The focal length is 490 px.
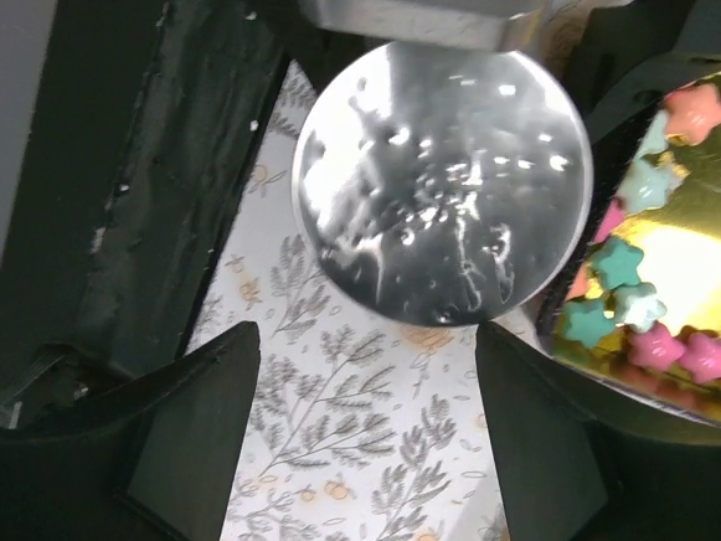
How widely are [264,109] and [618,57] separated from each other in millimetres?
162

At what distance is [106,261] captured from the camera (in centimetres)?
28.0

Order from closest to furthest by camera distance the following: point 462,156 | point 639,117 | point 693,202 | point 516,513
point 516,513, point 462,156, point 639,117, point 693,202

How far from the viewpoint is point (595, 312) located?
0.214 m

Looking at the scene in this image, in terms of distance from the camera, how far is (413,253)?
0.143 m

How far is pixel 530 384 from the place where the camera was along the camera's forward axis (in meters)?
0.098

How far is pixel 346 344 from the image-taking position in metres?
0.265

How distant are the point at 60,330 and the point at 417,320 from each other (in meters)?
0.249

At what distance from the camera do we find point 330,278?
0.490 ft

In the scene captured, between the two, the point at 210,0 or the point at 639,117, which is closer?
the point at 639,117

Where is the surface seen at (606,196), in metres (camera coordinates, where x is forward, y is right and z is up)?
(0.175, 0.090, 0.027)

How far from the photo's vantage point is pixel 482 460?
0.269 m

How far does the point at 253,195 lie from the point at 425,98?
0.141 metres

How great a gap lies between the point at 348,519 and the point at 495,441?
0.662ft

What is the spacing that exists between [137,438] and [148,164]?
219 mm

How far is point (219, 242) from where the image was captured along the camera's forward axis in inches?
10.49

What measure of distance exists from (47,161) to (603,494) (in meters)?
0.303

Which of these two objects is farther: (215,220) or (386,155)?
(215,220)

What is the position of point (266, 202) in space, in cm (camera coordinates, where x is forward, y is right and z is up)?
(25.3, -4.9, 3.5)

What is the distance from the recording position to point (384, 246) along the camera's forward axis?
144 mm

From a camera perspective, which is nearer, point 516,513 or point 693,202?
point 516,513

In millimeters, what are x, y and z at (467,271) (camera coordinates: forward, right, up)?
(141, 31, 0)

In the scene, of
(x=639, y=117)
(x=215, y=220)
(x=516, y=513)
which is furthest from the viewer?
(x=215, y=220)
